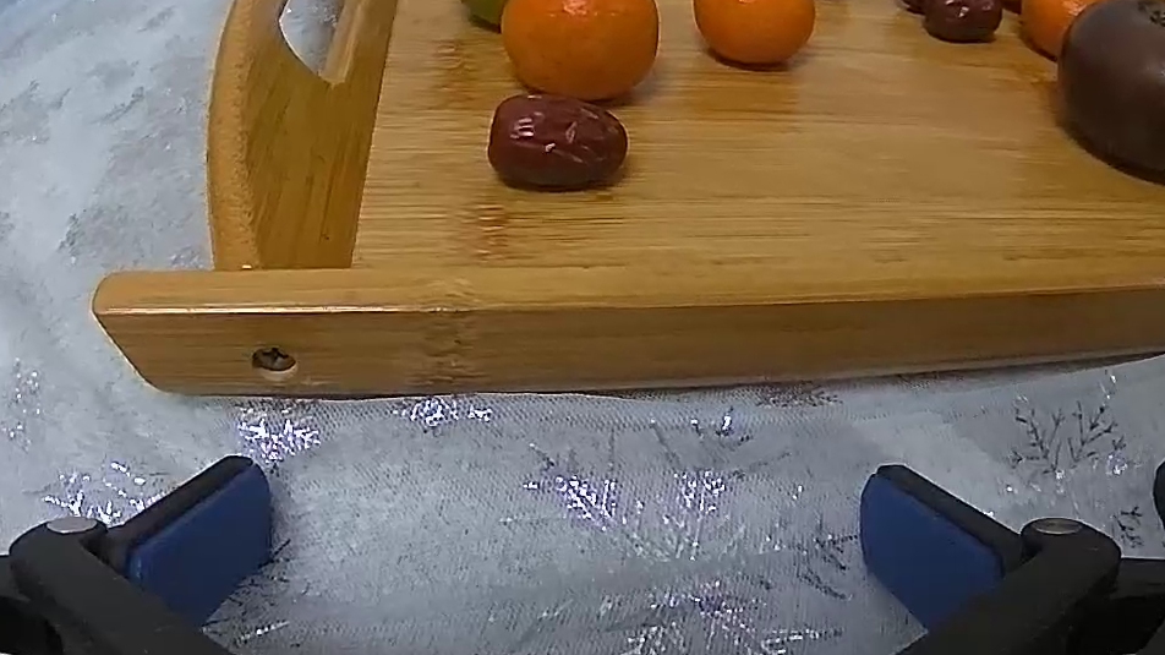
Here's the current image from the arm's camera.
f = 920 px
**Question:** At what distance from the camera does the wrinkled red date at x=559, y=143 appear?
[A] 1.528 meters [B] 0.390 meters [C] 0.197 meters [D] 0.772 meters
**Answer:** [C]

**Question:** Need to know how long the wrinkled red date at x=559, y=143 is before moving on.
[A] 0.062 meters [B] 0.256 meters [C] 0.126 meters [D] 0.031 meters
**Answer:** [D]

**Question:** how wide would u say the wrinkled red date at x=559, y=143 is
[A] 0.037 meters [B] 0.122 meters [C] 0.020 meters [D] 0.067 meters
**Answer:** [C]

**Question:** Camera distance of the dark purple fruit at x=1158, y=83?
[A] 0.112 meters [B] 0.215 meters
**Answer:** [B]

